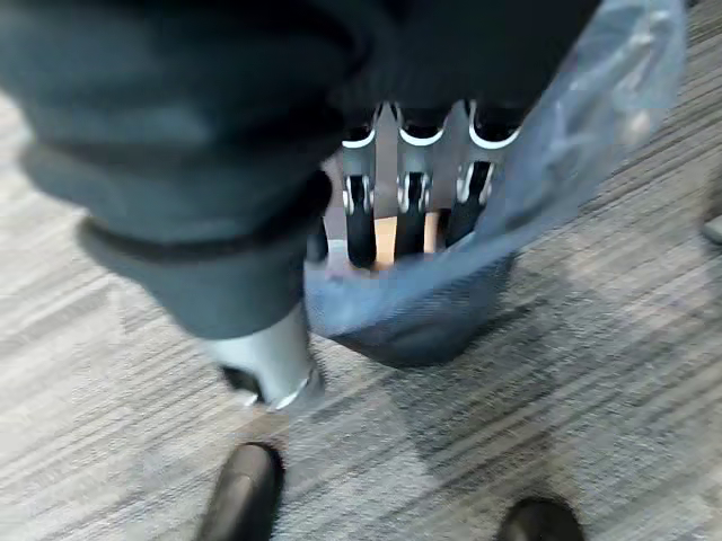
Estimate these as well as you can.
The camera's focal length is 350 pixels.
1. the point at x=168, y=222 further from lens than the point at x=577, y=156
Nope.
2. the point at x=403, y=100 further from lens than the point at x=265, y=281
Nope.
3. What is the depth value of the point at x=319, y=55?
60 millimeters.
